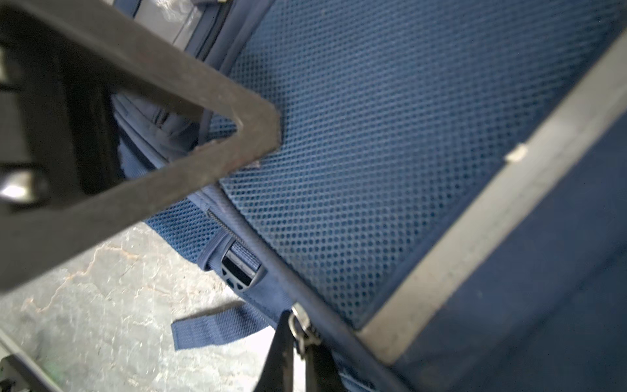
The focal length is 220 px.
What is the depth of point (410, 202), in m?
0.063
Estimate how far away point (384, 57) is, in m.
0.069
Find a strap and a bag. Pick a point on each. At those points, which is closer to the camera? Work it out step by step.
Strap: pixel (220, 328), depth ≈ 19.7 cm
Bag: pixel (432, 214), depth ≈ 6.1 cm
Comparison: 6.1 < 19.7
Closer to the camera: bag
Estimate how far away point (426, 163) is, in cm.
6.2
